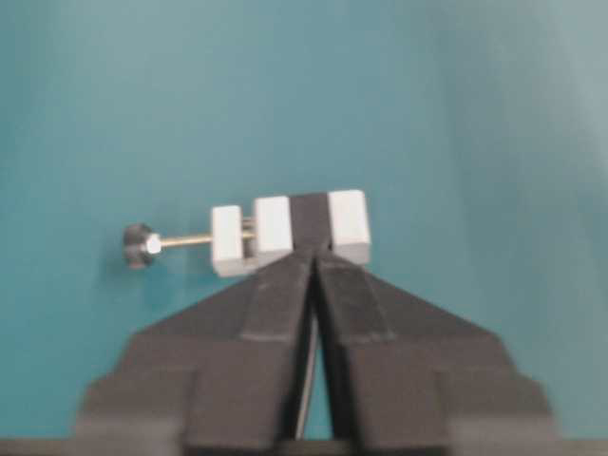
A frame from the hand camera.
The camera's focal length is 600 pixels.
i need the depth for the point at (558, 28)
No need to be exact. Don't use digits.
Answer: thirty-two centimetres
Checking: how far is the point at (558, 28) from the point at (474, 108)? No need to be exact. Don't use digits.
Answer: seven centimetres
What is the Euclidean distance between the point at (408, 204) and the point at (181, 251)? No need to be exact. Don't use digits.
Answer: ten centimetres
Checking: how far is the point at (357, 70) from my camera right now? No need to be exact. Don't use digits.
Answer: thirty-one centimetres
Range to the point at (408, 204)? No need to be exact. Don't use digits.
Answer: twenty-seven centimetres
